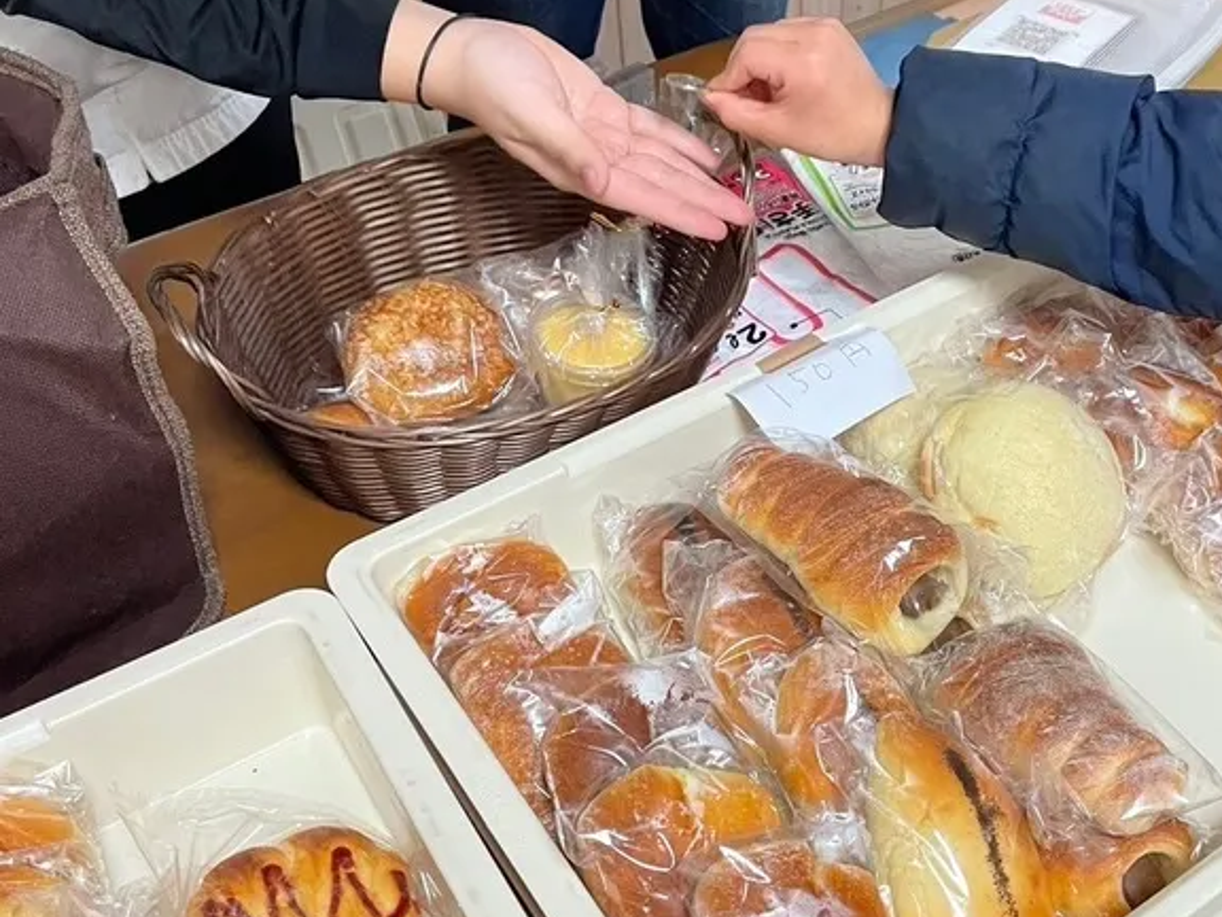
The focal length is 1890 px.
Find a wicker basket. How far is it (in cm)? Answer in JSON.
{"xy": [404, 245], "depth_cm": 114.1}
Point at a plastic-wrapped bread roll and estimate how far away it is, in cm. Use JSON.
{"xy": [955, 873], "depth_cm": 79.1}
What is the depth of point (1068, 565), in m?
0.94
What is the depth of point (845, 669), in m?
0.86
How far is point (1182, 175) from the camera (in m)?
1.02
